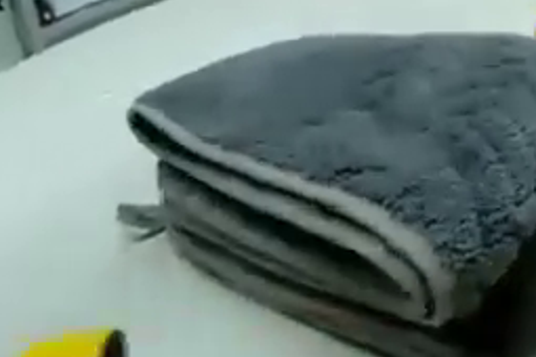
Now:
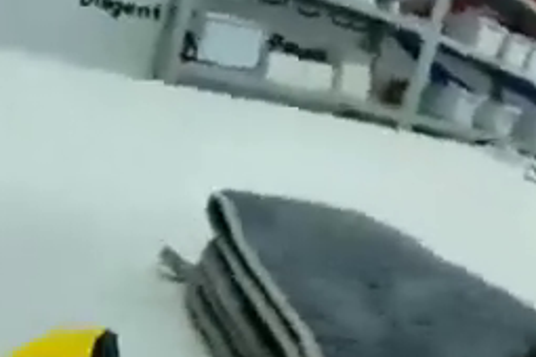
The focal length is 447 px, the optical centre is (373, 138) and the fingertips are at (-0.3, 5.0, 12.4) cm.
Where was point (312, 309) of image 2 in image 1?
[327, 168]
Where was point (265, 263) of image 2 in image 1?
[239, 149]
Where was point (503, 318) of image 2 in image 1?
out of view
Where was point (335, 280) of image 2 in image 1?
[325, 120]
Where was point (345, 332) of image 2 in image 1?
[392, 174]
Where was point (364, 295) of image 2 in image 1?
[370, 118]
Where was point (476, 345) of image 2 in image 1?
out of view
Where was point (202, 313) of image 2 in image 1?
[202, 253]
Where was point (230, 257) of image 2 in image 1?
[188, 166]
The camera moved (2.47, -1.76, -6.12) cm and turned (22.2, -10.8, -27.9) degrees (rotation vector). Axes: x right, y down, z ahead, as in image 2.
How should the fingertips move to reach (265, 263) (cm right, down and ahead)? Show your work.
Same point in image 1: (239, 149)
Lens distortion: too large to triangulate
Depth ≈ 21.1 cm
Right of the camera ≈ -5.3 cm
Down from the camera ≈ 6.2 cm
Offset = (right, down, depth) - fingertips = (-5.3, 6.2, 21.1) - (-0.3, 5.0, 12.4) = (-5.0, 1.2, 8.7) cm
Between the fingers? no
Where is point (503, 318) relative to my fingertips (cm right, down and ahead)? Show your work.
Same point in image 1: out of view, so can't triangulate
Depth ≈ 22.7 cm
Right of the camera ≈ 7.2 cm
Down from the camera ≈ 10.0 cm
Offset = (right, down, depth) - fingertips = (7.2, 10.0, 22.7) - (-0.3, 5.0, 12.4) = (7.5, 5.0, 10.3) cm
Between the fingers? no
